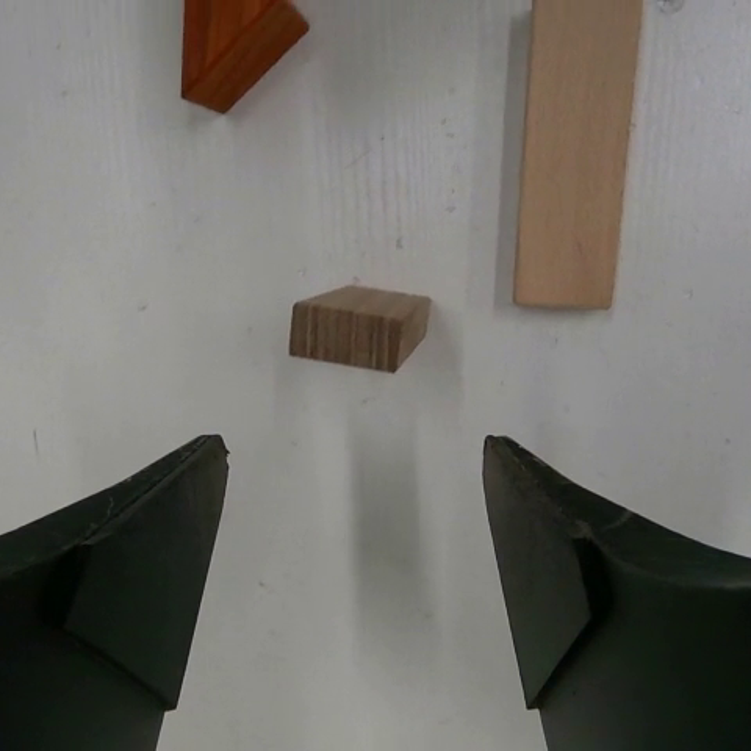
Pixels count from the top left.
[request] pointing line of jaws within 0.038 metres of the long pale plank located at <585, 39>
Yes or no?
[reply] no
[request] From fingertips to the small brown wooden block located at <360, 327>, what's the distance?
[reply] About 0.032 metres.
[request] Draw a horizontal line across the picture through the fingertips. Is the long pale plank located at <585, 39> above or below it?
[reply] Above.
